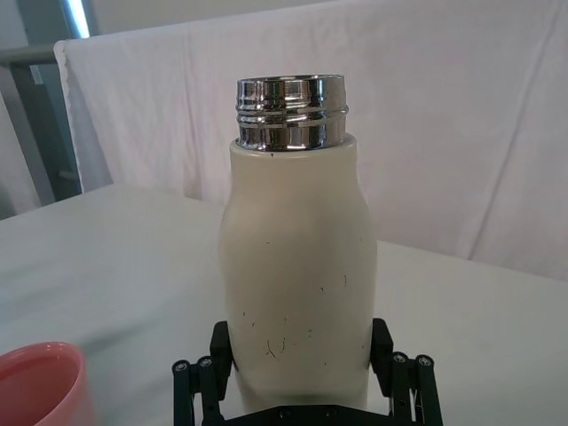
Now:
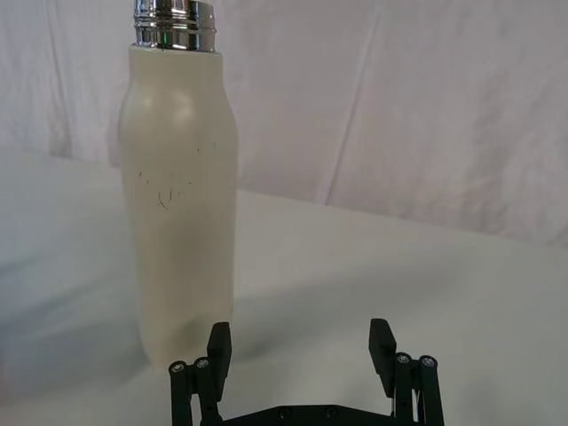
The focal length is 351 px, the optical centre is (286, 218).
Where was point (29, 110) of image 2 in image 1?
[168, 154]
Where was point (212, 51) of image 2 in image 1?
[342, 141]
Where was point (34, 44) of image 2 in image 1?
[173, 96]
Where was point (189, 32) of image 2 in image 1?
[310, 124]
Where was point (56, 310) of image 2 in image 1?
[168, 392]
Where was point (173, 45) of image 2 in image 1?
[287, 146]
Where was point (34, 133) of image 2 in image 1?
[171, 174]
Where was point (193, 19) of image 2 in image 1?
[316, 104]
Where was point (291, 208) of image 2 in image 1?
[426, 263]
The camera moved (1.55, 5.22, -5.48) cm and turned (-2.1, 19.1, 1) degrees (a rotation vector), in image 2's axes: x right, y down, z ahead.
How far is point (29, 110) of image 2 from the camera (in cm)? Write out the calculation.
In image 1: (168, 154)
Lens distortion: small
Corrected for the turn = (168, 154) rotated by (2.1, -19.1, -1) degrees = (11, 130)
Parallax in y = 130 - 110 = 20 px
Pixels from centre = 130 - 218 = -88 px
Depth = (focal length * move down - pixels from centre * move ahead) / parallax = (351 * 5.22 - (-88) * (-5.48)) / 20 = (1832.22 - 482.24) / 20 = 1349.98 / 20 = 67.5 cm
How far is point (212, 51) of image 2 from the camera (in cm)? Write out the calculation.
In image 1: (342, 141)
Lens distortion: small
Corrected for the turn = (342, 141) rotated by (2.1, -19.1, -1) degrees = (222, 127)
Parallax in y = 127 - 51 = 76 px
Pixels from centre = 127 - 218 = -91 px
Depth = (focal length * move down - pixels from centre * move ahead) / parallax = (351 * 5.22 - (-91) * (-5.48)) / 76 = (1832.22 - 498.68) / 76 = 1333.54 / 76 = 17.5 cm
